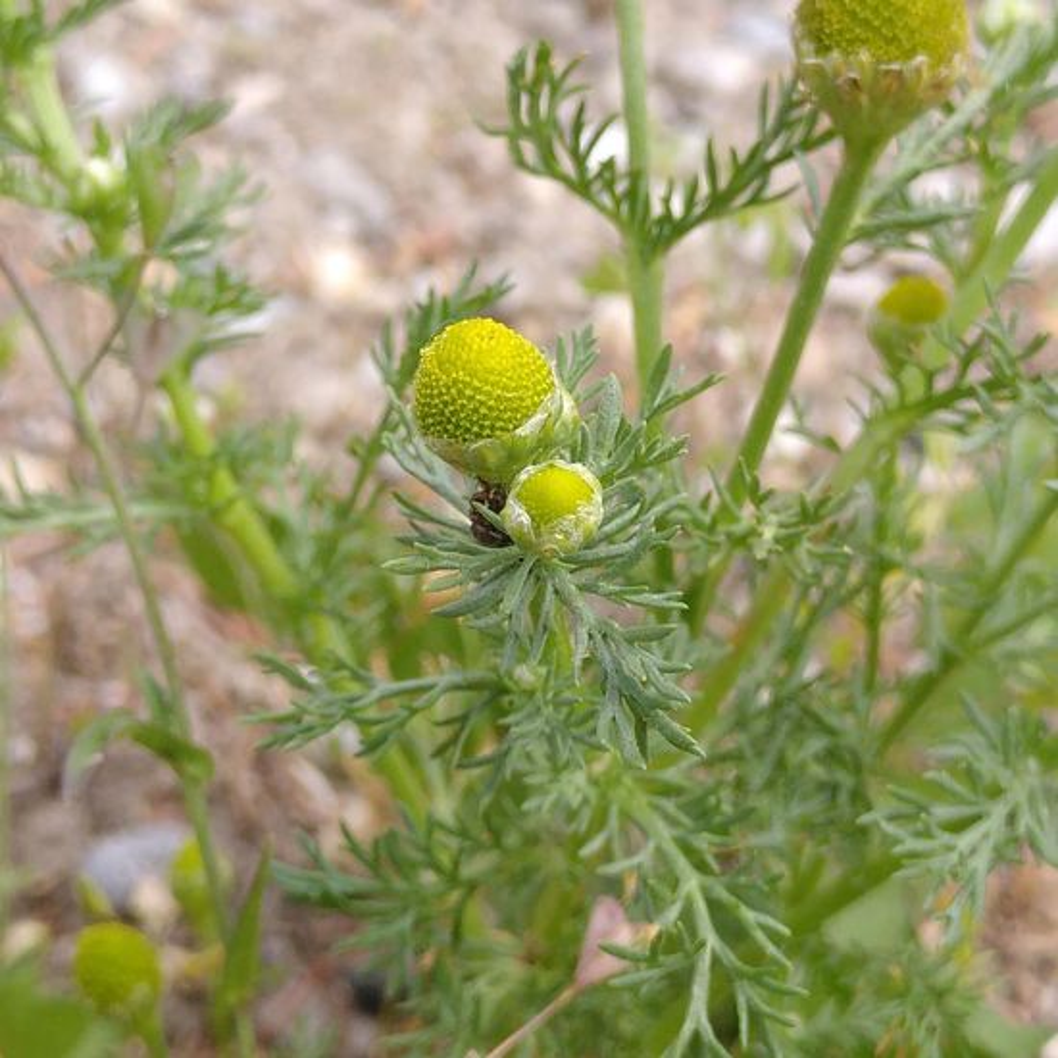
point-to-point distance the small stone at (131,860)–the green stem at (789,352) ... 9.2 centimeters.
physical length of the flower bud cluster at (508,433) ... 1.4 centimeters.
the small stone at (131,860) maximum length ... 1.0 centimeters.
